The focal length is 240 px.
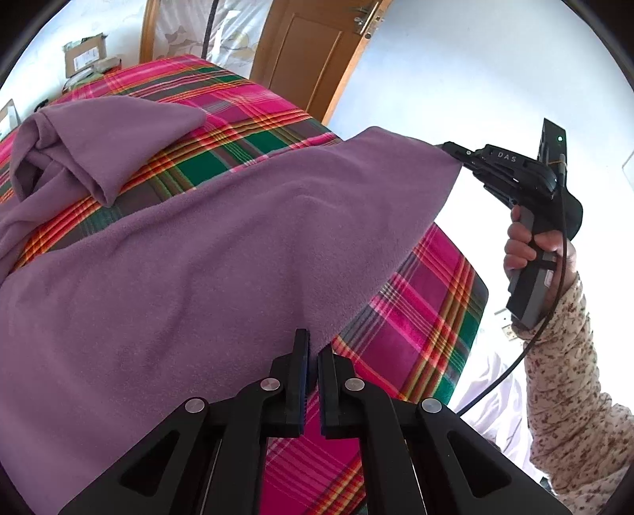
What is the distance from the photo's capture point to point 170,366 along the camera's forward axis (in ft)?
0.341

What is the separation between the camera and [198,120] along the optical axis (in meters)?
0.188

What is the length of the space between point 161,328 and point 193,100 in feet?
0.946

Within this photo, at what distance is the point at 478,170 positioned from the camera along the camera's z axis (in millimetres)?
221

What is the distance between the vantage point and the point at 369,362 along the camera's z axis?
0.148m

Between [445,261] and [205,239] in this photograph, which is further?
[445,261]

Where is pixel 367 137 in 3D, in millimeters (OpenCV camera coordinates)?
(58, -151, 239)

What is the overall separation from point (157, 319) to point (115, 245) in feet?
0.200

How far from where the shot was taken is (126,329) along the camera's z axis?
0.335 ft

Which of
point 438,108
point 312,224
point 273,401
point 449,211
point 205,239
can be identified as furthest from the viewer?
point 449,211

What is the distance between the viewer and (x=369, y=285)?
148 mm

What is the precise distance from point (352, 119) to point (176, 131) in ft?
4.170

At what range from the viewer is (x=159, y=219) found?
136 mm

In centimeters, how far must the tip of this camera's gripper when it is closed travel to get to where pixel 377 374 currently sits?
5.4

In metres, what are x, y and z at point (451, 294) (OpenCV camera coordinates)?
(0.127, 0.021, 0.202)

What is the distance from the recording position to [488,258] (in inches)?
38.11

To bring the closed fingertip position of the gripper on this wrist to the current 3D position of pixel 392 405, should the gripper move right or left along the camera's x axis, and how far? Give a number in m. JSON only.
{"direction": "right", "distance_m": 0.024}

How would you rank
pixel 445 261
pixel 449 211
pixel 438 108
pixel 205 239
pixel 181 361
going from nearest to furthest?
pixel 181 361, pixel 205 239, pixel 445 261, pixel 438 108, pixel 449 211

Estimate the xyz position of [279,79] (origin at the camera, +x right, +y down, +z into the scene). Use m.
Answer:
(-0.211, -1.131, 1.090)

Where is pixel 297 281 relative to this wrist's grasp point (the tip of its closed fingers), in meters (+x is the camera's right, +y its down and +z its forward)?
(-0.010, -0.030, 0.011)

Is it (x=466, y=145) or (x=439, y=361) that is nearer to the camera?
(x=439, y=361)

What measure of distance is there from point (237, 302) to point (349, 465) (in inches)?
4.66

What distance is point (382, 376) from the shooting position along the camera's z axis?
0.481 ft

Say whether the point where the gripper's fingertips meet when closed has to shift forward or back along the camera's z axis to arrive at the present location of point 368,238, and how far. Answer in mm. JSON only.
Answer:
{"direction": "forward", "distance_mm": 35}

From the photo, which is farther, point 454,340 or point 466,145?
point 466,145

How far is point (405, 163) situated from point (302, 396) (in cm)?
23.1

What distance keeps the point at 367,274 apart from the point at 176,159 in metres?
0.188
